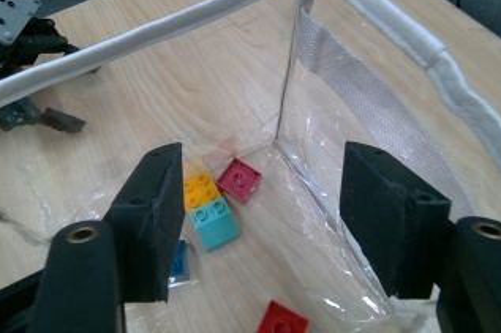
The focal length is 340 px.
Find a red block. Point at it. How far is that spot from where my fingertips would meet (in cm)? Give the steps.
Where the fingertips would meet: at (260, 170), depth ≈ 11.2 cm
Red block: at (239, 179), depth ≈ 32.0 cm
Forward = object depth − fingertip depth = 32.0 − 11.2 = 20.8 cm
Right of the fingertips ≈ -0.3 cm
Down from the fingertips ≈ 2.4 cm
Straight-line distance = √(forward² + right² + down²) = √(20.8² + (-0.3)² + 2.4²) = 20.9 cm
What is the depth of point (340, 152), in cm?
34.2
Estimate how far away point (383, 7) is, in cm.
14.6
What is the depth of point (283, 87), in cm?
26.0
